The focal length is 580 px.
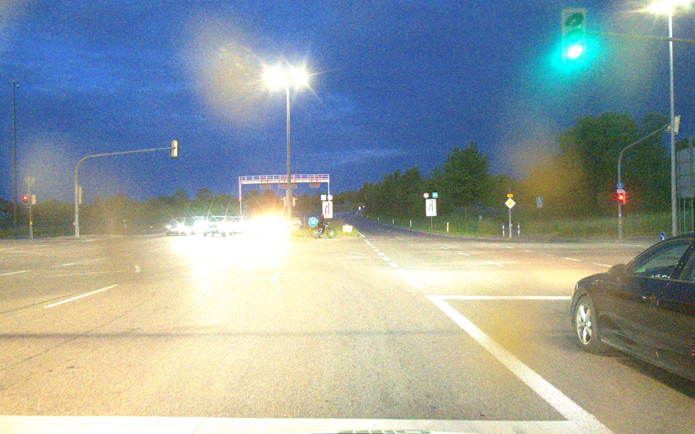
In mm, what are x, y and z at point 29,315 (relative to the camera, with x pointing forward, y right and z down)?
(9259, -5128, 1536)

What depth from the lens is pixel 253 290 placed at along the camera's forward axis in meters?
12.8

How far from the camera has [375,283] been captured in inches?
564

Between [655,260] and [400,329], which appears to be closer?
[655,260]

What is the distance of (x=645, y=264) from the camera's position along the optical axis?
6.09 m

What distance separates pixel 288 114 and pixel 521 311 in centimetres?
3373

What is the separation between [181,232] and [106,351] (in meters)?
44.1

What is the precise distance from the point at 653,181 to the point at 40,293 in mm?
54875

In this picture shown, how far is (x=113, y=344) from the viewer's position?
7.18 meters

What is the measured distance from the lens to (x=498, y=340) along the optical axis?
24.7 feet

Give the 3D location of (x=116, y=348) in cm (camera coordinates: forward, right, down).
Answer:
(693, -280, 153)

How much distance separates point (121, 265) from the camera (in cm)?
1989

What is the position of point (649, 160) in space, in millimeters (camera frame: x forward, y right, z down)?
(54561, 27654, -4714)

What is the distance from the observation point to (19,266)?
19.2 metres

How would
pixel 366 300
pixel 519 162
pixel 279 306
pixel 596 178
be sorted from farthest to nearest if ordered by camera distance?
pixel 596 178 > pixel 519 162 > pixel 366 300 > pixel 279 306

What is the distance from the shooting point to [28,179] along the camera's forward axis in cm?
3932

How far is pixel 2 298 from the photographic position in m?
11.2

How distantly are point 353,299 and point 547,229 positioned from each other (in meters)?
40.1

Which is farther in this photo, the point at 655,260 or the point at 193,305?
the point at 193,305

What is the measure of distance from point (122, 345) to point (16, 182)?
49.8m

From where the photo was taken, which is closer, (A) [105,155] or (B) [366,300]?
(B) [366,300]

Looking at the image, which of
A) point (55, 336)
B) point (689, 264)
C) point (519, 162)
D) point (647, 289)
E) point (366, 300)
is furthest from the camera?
point (519, 162)

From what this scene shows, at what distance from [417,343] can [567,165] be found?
54394 mm
